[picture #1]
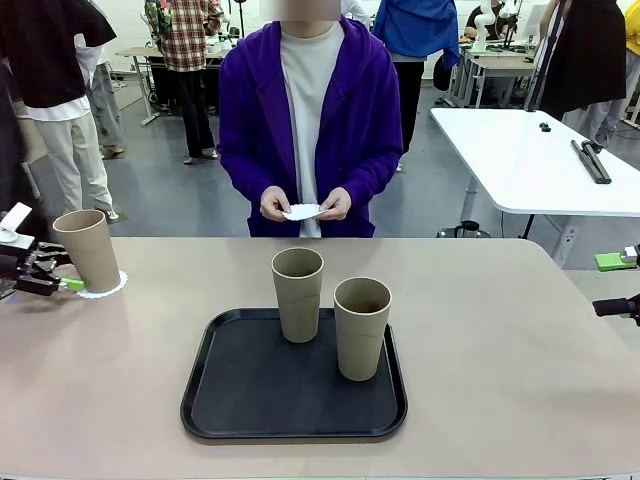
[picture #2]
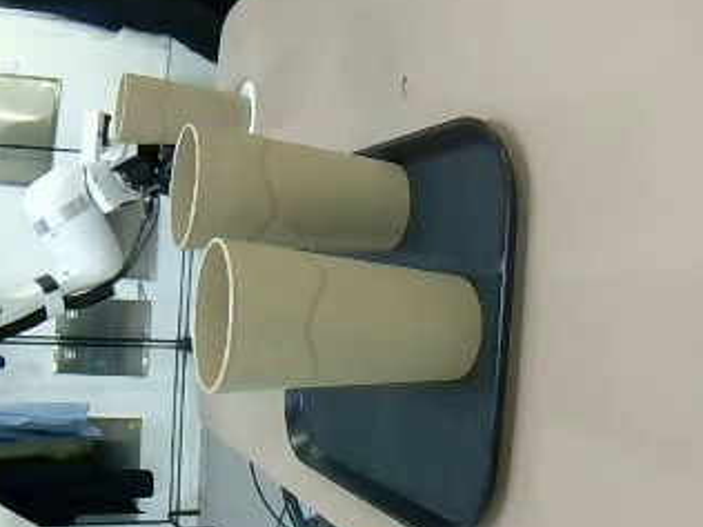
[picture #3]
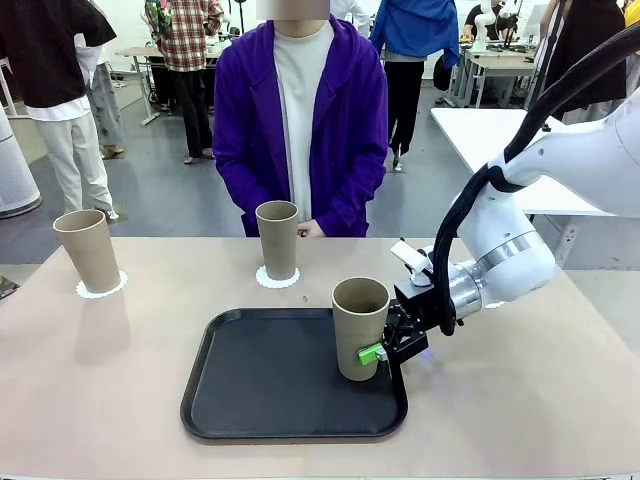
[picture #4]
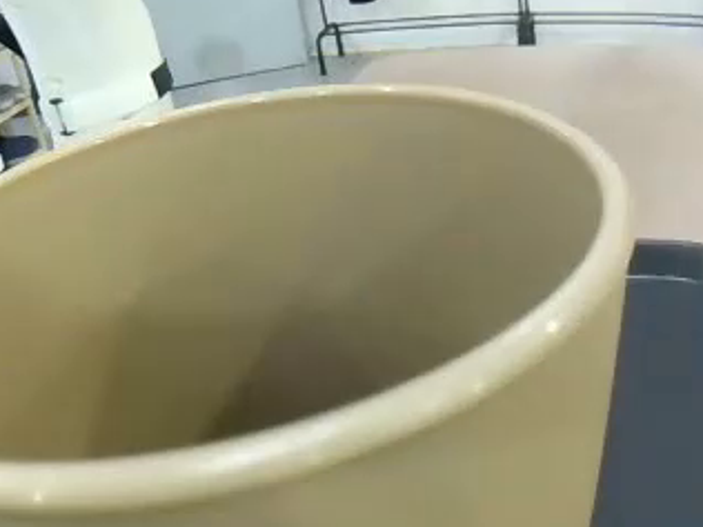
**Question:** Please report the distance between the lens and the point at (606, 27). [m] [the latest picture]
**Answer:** about 3.6 metres

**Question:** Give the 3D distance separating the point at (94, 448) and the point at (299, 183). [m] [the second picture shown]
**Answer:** about 3.7 metres

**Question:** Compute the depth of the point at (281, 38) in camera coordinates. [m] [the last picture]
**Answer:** about 4.0 metres

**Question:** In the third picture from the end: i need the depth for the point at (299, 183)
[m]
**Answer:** about 0.5 metres

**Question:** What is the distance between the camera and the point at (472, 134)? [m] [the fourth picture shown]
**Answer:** about 0.1 metres

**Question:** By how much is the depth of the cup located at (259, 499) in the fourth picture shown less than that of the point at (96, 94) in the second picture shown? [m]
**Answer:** 4.1 metres

